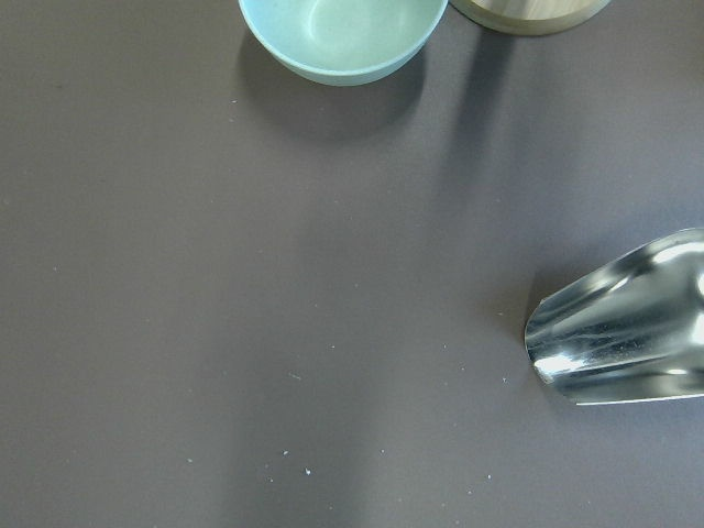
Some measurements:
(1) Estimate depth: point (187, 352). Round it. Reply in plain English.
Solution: Looks like 0.35 m.
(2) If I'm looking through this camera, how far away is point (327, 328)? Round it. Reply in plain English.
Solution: Looks like 0.34 m.
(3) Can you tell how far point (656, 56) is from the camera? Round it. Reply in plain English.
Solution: Around 0.35 m.
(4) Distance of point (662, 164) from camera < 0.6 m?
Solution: yes
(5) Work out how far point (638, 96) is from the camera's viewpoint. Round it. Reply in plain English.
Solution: I'd say 0.35 m.
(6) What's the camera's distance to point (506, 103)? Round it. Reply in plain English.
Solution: 0.35 m, roughly.
